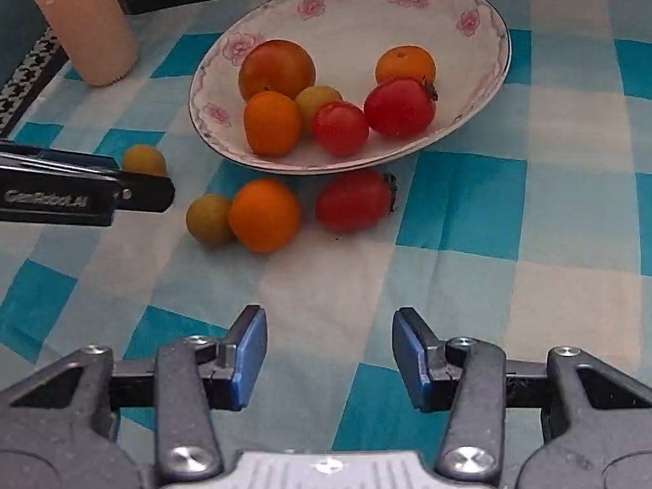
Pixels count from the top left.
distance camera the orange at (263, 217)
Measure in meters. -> I'd estimate 0.210 meters.
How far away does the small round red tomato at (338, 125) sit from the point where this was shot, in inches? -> About 8.9 inches from the camera.
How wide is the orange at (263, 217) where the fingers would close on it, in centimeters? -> The orange at (263, 217): about 3.2 centimeters.
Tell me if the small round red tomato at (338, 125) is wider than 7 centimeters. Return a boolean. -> False
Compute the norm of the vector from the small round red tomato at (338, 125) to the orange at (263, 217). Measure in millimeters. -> ~57 millimeters
